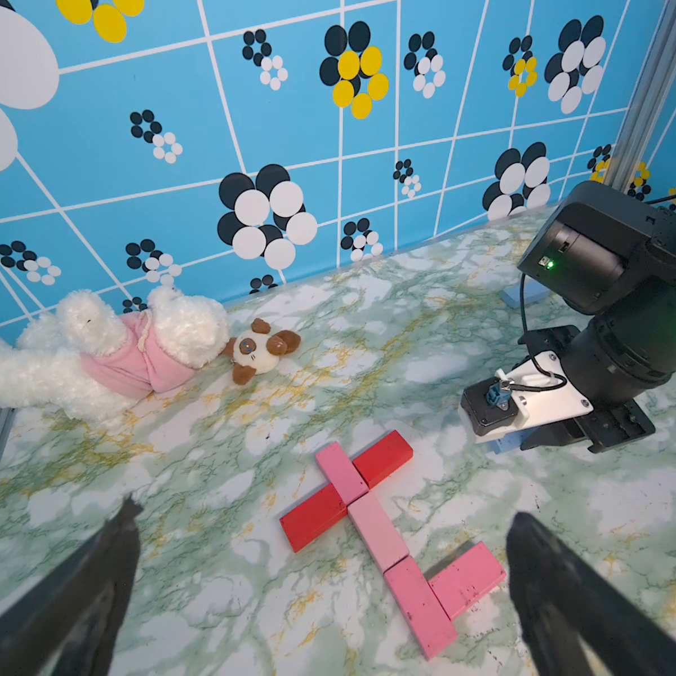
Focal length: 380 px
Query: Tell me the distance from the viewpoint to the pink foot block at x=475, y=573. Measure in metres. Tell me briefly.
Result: The distance from the camera to the pink foot block at x=475, y=573 is 0.322 m.
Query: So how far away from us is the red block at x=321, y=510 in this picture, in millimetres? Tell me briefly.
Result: In camera coordinates, the red block at x=321, y=510 has a depth of 372 mm.
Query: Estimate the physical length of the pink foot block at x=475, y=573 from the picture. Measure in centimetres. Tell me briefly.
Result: Tip to tip, the pink foot block at x=475, y=573 measures about 6.0 cm.
